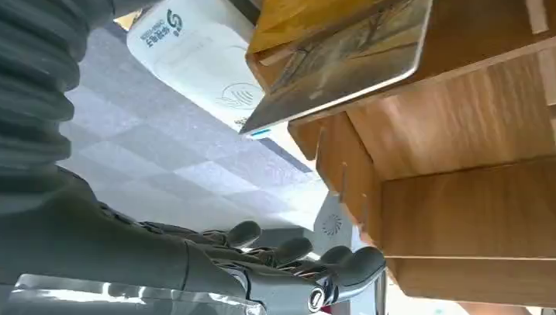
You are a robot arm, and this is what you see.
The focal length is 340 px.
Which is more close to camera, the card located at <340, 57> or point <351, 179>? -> card located at <340, 57>
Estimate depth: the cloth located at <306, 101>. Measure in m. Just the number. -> no cloth in view
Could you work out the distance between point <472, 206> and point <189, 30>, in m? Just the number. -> 0.185
